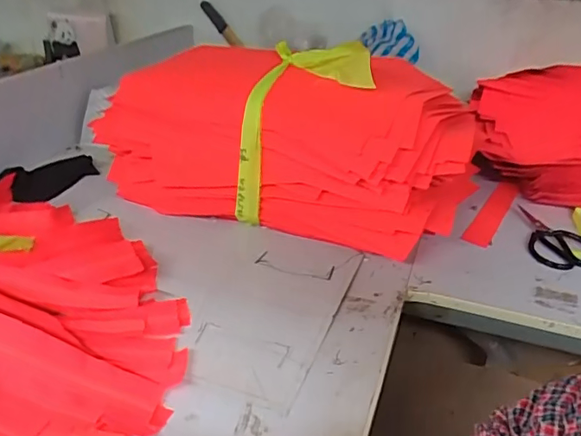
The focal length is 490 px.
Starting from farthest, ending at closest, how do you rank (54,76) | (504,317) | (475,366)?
(475,366)
(54,76)
(504,317)

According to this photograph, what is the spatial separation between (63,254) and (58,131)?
2.337 ft

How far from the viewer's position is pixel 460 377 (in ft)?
4.284

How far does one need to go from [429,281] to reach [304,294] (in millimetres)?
193

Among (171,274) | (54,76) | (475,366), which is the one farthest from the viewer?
(475,366)

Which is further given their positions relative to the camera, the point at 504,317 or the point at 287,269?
the point at 287,269

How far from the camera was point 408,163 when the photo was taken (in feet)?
2.423

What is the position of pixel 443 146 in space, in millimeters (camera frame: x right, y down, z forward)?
(232, -108, 746)

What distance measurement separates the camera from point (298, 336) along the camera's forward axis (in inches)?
26.08

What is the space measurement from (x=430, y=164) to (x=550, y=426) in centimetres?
50.7

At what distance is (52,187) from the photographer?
3.621 feet

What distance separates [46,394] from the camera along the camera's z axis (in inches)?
20.66

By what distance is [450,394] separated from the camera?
125.7 centimetres

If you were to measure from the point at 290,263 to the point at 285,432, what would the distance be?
30.9 centimetres

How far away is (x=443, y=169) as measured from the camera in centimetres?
74.8

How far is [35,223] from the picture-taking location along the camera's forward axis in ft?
2.586

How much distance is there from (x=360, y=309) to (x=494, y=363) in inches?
29.54

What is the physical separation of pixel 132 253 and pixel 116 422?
28.7 cm

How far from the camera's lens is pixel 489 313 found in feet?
2.351

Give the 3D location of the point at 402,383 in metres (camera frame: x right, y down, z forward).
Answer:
(0.295, 0.436, 1.300)

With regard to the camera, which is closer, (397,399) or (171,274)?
(171,274)

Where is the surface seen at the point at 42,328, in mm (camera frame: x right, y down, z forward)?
(-296, 132, 590)

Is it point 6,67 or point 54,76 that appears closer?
point 54,76
